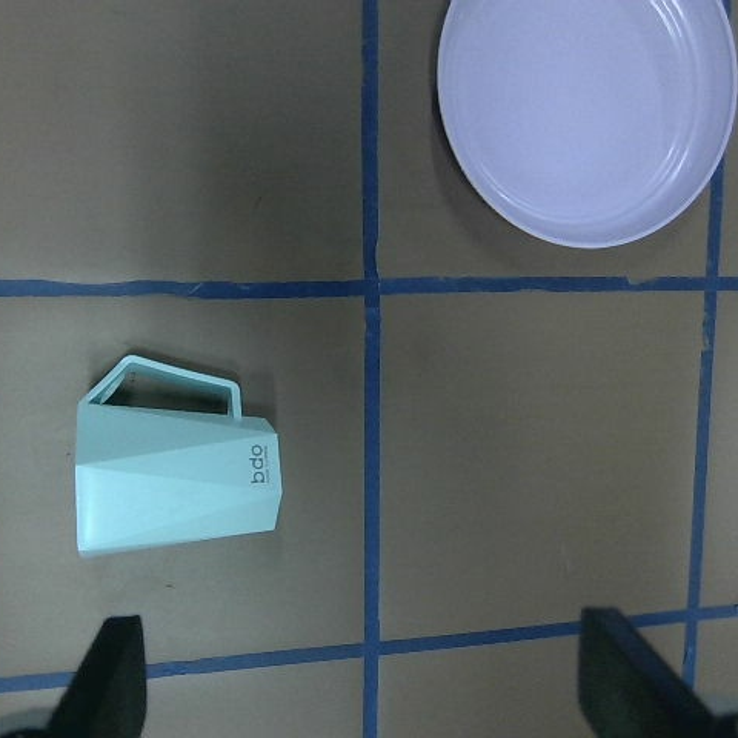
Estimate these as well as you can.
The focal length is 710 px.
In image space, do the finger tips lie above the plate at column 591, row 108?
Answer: no
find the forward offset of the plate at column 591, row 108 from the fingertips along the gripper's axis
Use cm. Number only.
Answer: 31.7
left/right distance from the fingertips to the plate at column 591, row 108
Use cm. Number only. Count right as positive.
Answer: +16.8
